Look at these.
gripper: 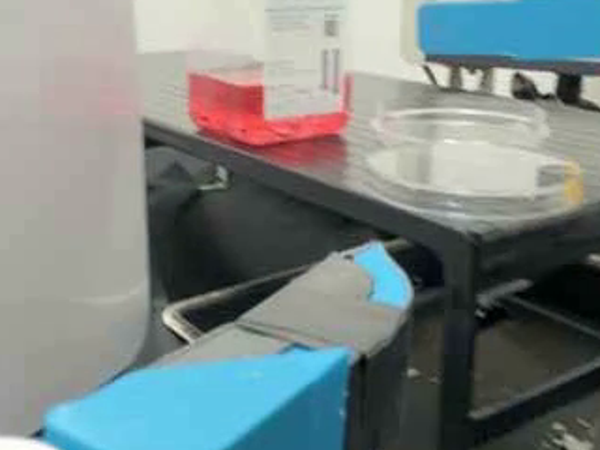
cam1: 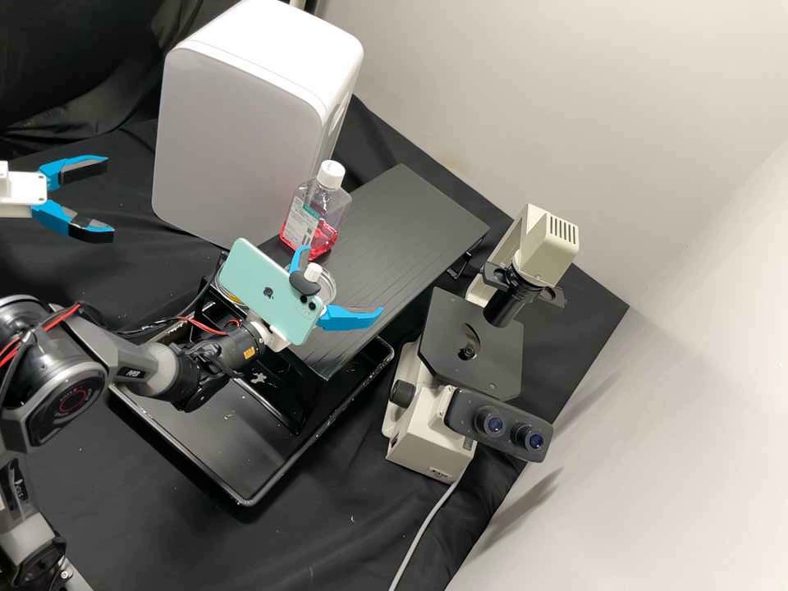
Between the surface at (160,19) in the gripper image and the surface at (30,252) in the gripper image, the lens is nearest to the surface at (30,252) in the gripper image.
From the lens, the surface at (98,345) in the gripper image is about 19.3 inches away.
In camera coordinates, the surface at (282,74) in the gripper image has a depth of 17.4 inches.
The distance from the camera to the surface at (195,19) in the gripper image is 18.4 inches.
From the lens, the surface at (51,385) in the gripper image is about 18.3 inches away.
